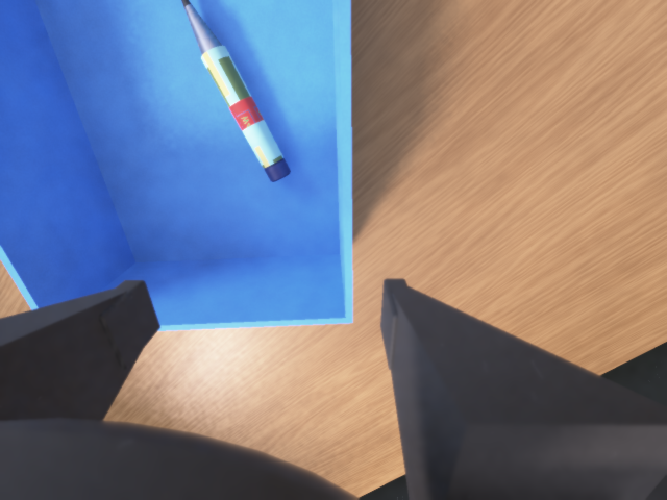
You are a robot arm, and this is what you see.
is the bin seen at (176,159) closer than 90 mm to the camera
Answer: no
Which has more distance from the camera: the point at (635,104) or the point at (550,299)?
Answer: the point at (550,299)
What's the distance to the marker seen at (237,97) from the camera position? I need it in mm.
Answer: 155 mm
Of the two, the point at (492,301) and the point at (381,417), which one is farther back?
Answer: the point at (381,417)
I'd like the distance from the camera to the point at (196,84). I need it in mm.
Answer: 165 mm
